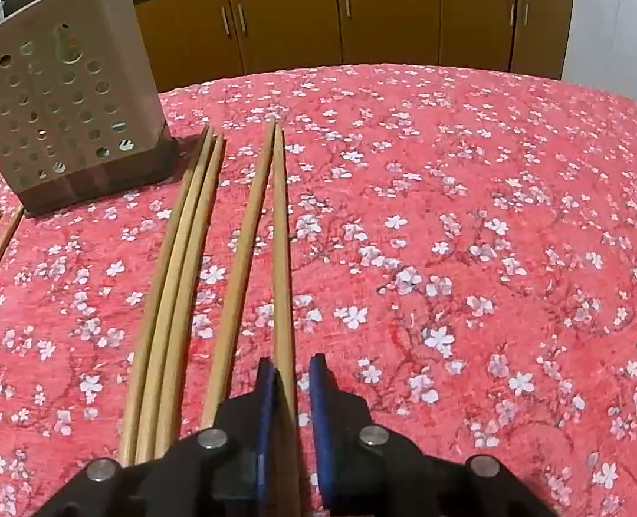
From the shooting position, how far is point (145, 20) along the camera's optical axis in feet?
3.190

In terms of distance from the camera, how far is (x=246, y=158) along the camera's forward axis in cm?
22.7

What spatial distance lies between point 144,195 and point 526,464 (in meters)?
0.246

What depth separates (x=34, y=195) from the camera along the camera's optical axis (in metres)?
0.202

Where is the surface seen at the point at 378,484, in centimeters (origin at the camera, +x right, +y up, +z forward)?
(1.3, -4.5, 6.2)

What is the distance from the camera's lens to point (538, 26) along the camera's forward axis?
3.845 ft

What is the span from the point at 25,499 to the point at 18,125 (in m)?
0.214

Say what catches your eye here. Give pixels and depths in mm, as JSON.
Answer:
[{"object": "beige perforated utensil holder", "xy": [56, 95], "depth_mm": 157}]

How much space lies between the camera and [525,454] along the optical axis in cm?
10.0

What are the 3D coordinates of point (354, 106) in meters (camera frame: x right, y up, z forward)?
(0.030, 0.122, 0.273)

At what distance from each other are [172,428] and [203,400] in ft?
0.053

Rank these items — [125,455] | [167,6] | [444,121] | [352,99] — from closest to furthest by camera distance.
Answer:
1. [125,455]
2. [444,121]
3. [352,99]
4. [167,6]

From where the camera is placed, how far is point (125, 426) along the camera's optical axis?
0.111 meters

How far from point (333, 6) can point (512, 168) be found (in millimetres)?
1226

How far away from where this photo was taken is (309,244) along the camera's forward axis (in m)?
0.172

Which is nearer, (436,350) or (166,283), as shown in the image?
(436,350)

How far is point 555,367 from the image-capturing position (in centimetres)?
12.0

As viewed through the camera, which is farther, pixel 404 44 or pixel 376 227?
pixel 404 44
